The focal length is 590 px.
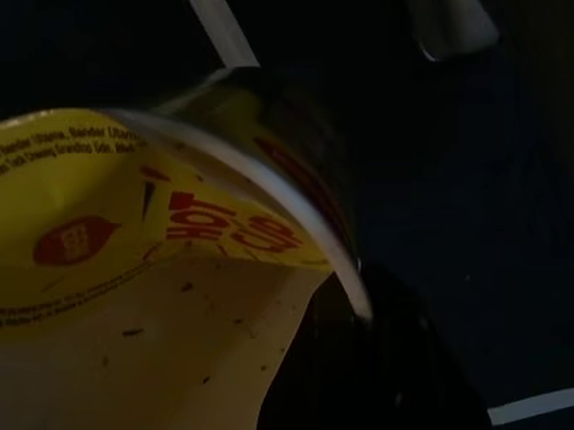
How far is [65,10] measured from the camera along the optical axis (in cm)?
54.1

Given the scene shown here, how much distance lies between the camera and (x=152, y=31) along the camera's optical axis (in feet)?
1.756

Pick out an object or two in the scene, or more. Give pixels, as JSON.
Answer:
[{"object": "noodle cup", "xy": [73, 310]}]

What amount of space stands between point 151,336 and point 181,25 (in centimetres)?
43.5

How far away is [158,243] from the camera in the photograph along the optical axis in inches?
5.99

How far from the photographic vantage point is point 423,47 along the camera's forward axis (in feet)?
1.630

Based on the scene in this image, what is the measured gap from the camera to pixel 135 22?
0.535 m

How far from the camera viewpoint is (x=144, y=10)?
0.529m

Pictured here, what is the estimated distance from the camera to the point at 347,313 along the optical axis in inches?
3.11

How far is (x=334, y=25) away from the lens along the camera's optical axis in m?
0.505

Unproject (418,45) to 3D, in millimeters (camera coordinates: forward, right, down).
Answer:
(500, 112, -145)

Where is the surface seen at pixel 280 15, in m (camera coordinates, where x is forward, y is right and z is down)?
(0.510, -0.005, -0.172)
